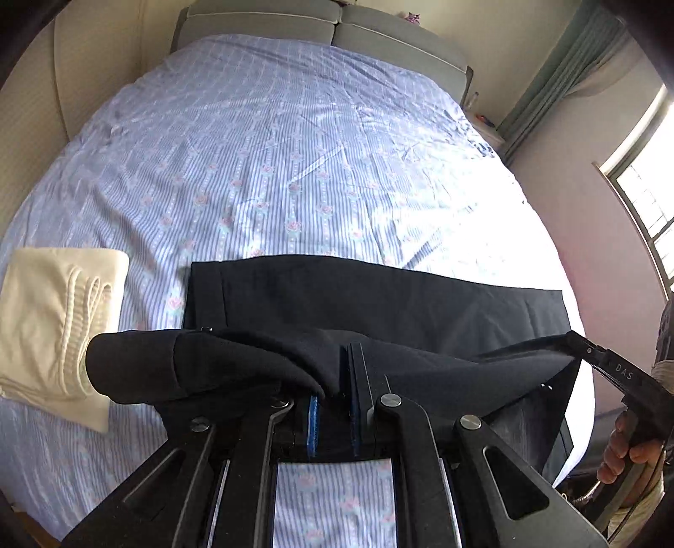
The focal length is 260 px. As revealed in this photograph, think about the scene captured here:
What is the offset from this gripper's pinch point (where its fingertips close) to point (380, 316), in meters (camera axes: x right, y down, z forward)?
(0.065, 0.004, 0.208)

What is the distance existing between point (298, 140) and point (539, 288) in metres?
0.696

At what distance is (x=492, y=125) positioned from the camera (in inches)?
62.30

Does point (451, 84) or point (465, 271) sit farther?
point (451, 84)

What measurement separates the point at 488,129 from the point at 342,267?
6.884ft

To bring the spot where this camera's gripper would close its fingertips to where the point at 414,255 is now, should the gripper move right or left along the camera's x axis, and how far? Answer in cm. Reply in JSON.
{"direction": "right", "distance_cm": 14.1}

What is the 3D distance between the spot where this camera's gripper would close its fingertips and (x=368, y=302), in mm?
218

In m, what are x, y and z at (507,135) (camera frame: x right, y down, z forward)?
(1.411, -1.222, 1.448)

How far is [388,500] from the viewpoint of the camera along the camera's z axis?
0.820 ft

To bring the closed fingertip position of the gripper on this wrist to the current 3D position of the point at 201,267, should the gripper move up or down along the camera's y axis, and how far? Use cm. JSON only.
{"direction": "up", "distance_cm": 6.1}

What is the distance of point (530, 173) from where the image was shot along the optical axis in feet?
4.575

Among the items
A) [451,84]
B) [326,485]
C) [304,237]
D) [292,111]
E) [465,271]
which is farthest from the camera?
[451,84]

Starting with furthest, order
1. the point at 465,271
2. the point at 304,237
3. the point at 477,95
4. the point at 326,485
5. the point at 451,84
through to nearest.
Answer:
the point at 477,95 → the point at 451,84 → the point at 465,271 → the point at 304,237 → the point at 326,485

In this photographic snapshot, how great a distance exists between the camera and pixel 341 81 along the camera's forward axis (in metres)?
0.754

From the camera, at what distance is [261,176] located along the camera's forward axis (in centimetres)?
40.8

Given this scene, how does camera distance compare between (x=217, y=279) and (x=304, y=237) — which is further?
(x=304, y=237)

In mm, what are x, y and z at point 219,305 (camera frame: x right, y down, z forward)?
(-133, 20, 283)

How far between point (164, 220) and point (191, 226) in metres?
0.047

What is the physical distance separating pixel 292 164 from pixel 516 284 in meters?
0.556

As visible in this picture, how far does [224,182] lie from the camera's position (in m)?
0.381

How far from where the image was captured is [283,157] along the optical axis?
0.444m

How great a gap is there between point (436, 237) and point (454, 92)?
4.804ft

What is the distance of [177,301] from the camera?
0.900 feet

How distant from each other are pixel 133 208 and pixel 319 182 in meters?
0.327

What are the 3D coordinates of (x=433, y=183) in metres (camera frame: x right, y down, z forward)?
(0.245, -0.253, 0.555)

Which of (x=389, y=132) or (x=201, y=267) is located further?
(x=389, y=132)

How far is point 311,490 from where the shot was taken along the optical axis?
0.781 ft
